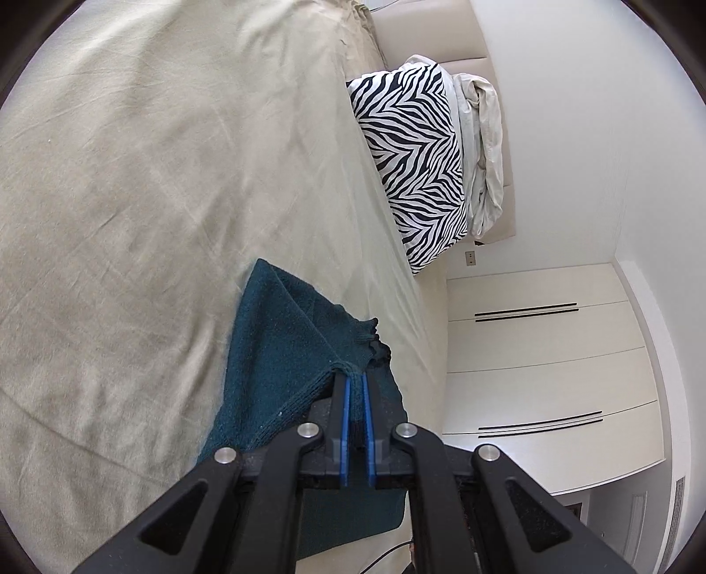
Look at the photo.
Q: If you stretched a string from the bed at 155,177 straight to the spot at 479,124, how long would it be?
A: Close to 0.89 m.
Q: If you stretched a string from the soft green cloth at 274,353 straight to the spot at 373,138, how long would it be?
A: Close to 0.56 m.
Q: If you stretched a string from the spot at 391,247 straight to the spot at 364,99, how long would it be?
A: Close to 0.37 m.
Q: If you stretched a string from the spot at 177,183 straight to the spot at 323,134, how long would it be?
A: Close to 0.27 m.
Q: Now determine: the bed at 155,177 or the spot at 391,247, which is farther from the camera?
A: That's the spot at 391,247.
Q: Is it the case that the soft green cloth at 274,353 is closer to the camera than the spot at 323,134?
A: yes
